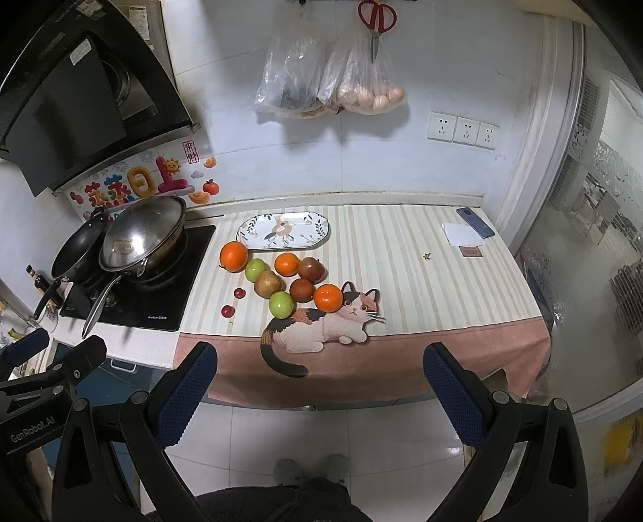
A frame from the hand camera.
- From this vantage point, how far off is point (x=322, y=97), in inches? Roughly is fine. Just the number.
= 18
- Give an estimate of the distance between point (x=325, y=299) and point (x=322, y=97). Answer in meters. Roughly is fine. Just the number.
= 0.46
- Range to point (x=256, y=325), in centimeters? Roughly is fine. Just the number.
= 56
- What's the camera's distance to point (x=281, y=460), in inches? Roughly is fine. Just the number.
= 37
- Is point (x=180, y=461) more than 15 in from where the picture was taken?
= Yes.
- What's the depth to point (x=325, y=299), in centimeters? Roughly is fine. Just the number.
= 54
